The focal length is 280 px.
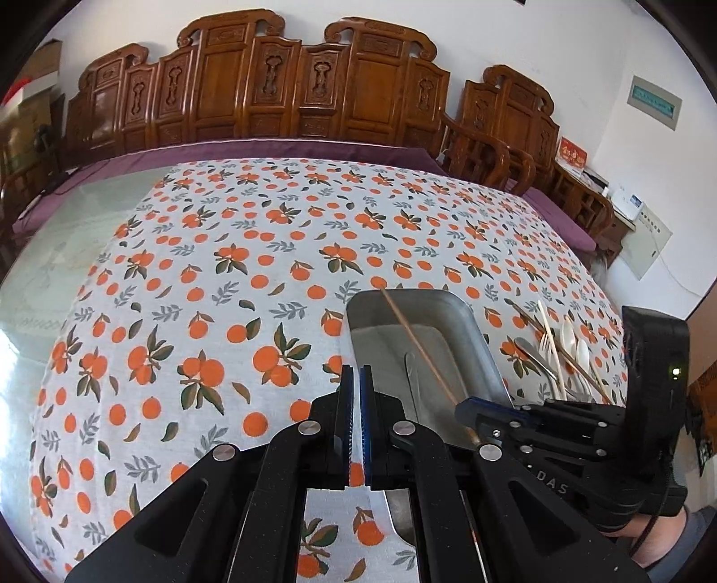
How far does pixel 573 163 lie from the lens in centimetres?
120.7

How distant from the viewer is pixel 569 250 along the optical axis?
55.8 cm

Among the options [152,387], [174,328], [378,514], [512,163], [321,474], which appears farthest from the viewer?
[512,163]

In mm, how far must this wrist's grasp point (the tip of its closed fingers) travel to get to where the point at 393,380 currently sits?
127

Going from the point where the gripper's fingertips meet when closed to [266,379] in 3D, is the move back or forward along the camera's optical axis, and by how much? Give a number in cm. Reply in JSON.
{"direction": "forward", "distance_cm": 9.7}

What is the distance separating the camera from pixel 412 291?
25.7cm

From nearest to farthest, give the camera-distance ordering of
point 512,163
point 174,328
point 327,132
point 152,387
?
point 152,387 < point 174,328 < point 512,163 < point 327,132

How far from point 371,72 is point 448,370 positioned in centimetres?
129.0

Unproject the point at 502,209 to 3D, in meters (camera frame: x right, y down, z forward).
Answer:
(0.366, -0.244, 0.603)

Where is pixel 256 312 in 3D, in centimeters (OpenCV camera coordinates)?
(-10.6, 0.7, 27.3)

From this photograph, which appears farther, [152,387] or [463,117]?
[463,117]

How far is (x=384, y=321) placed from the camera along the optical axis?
28.1 centimetres

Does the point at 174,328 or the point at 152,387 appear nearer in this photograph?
the point at 152,387

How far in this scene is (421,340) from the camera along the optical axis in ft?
0.93

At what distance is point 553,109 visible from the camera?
3.320ft

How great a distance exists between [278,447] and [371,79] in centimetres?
136.9

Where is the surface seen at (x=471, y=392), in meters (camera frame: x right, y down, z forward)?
(0.112, 0.086, 0.246)

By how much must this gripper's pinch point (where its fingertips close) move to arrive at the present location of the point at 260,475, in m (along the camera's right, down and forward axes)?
(-0.025, 0.009, -0.072)

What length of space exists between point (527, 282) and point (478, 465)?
1.434ft

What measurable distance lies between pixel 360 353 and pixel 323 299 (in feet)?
0.25

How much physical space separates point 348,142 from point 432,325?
1.06m

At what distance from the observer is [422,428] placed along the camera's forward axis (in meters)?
0.08

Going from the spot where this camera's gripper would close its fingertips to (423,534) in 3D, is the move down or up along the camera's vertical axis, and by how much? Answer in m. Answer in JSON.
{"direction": "down", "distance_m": 0.017}

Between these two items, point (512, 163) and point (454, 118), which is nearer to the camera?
point (512, 163)

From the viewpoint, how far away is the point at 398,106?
1.02 meters

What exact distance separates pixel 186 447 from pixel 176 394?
0.05 meters

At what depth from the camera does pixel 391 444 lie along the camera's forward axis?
7.5 centimetres
